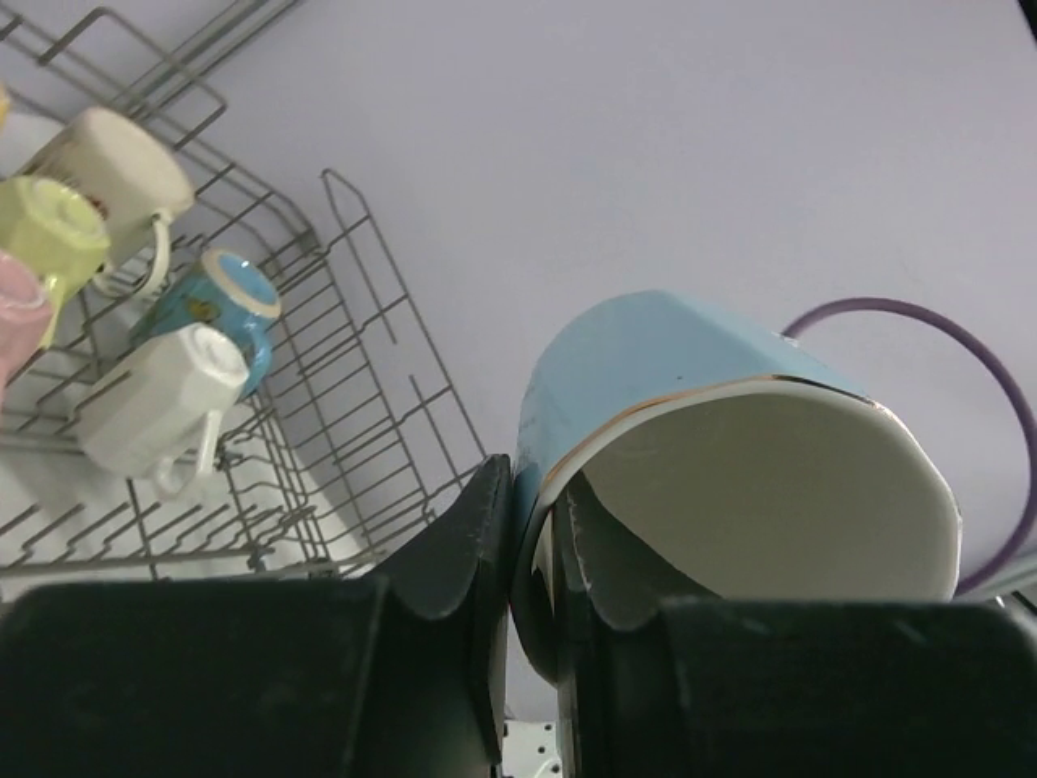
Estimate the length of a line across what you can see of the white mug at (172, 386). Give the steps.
True size ≈ 13.0 cm
Edge pixels: (124, 475), (206, 326)
Size in pixels = √((206 - 124)² + (475 - 326)²) = 170 px
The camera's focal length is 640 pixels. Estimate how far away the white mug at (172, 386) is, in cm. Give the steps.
Distance from the camera = focal length × true size / size in pixels = 640 × 13.0 / 170 = 48.9 cm
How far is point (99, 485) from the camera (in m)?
0.50
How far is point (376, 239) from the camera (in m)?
0.76
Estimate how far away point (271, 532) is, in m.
0.62
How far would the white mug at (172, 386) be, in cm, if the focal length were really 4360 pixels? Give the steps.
Distance from the camera = focal length × true size / size in pixels = 4360 × 13.0 / 170 = 333.4 cm
